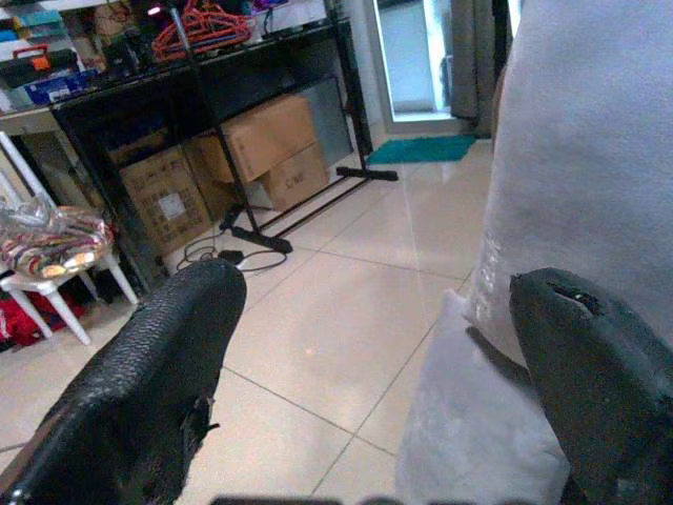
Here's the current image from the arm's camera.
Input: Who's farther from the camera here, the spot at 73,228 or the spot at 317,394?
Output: the spot at 73,228
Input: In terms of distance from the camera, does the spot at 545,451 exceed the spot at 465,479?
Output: no
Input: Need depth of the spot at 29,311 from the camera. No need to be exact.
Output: 136 centimetres
